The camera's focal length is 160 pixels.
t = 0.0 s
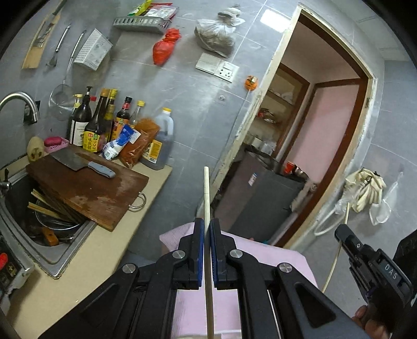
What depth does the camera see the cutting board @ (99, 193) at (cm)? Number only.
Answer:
35
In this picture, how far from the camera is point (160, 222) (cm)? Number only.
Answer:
88
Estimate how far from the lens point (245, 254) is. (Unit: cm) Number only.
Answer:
8
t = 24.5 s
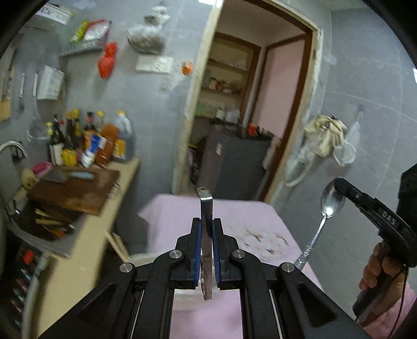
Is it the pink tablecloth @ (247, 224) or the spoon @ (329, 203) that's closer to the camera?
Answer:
spoon
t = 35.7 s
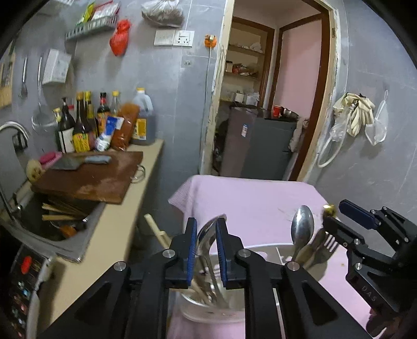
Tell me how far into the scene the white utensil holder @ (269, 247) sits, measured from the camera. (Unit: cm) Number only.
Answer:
18
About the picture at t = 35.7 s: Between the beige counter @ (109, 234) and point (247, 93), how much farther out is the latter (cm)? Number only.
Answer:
153
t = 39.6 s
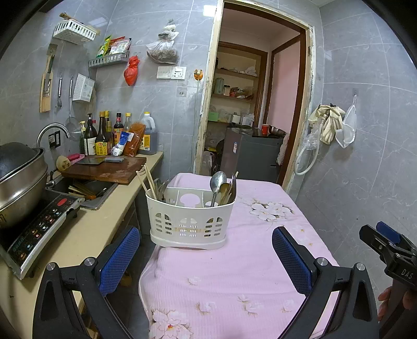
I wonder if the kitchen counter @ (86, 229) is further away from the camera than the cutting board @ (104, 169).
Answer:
no
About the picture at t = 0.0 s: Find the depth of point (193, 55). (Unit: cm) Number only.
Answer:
53
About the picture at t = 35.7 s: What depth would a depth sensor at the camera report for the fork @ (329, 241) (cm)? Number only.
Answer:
14
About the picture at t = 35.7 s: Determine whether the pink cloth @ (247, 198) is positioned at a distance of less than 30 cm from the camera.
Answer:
no
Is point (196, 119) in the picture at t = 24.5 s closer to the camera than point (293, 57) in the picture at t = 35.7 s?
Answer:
no
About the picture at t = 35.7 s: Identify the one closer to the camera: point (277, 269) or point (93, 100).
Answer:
point (277, 269)
